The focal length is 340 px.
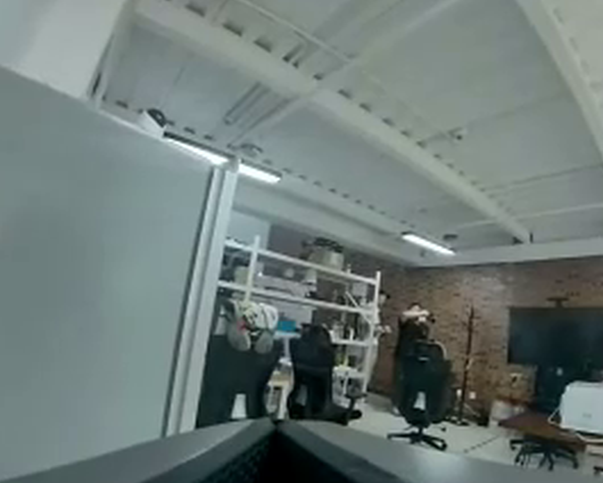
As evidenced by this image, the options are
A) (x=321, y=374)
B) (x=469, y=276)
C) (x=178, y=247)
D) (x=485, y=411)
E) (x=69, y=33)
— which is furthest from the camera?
(x=469, y=276)

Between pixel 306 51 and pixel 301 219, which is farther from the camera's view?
pixel 301 219

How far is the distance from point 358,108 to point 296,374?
222.4 cm

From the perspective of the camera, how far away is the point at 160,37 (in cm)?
210.8

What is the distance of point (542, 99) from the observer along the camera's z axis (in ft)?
7.012

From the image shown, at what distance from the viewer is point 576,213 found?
3.643 meters

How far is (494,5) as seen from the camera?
1.540 metres

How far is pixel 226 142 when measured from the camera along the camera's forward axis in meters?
3.563

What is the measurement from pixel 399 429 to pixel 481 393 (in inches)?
62.02

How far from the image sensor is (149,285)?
57.0cm

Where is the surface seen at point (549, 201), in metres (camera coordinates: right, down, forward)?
(2.932, -0.471, 3.635)

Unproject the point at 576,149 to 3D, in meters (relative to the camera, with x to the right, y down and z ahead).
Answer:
(2.419, -0.804, 2.570)

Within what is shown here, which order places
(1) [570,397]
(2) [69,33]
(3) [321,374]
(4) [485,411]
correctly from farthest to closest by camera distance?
(4) [485,411]
(3) [321,374]
(1) [570,397]
(2) [69,33]

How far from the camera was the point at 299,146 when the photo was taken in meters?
3.480

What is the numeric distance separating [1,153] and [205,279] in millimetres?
409

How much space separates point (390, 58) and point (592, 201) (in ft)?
10.370

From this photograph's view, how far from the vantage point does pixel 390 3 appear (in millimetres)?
1678

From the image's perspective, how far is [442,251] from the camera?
5.049 meters

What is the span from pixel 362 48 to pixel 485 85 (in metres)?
0.908

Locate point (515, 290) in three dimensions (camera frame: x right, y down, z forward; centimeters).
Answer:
(308.1, 69.5, 456.5)

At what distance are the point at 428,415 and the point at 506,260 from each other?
279.9cm

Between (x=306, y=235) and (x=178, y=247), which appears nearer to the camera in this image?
(x=178, y=247)

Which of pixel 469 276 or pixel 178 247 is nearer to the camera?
pixel 178 247
